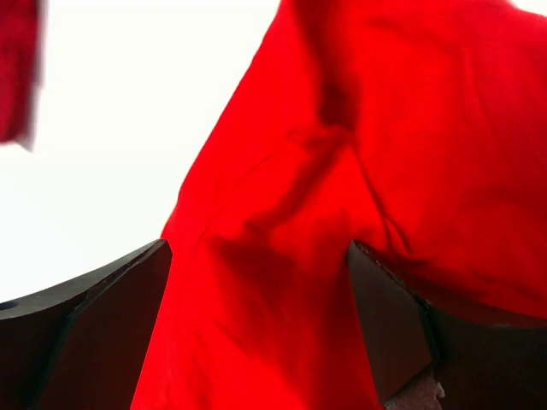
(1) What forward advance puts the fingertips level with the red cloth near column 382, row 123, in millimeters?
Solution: 32 millimeters.
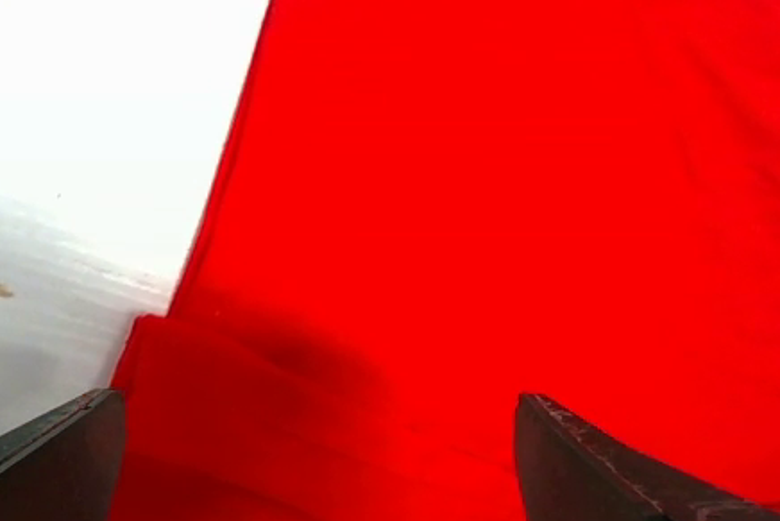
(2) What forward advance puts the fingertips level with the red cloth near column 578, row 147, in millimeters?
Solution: 111 millimeters.
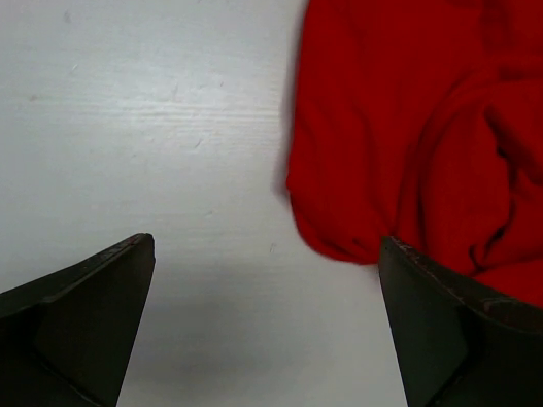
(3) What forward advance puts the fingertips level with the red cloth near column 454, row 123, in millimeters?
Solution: 119 millimeters.
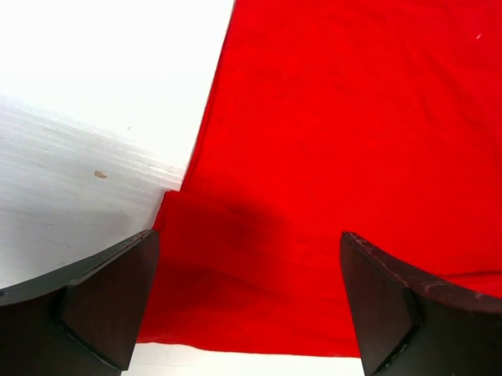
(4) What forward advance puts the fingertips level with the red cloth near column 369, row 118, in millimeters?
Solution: 104 millimeters.
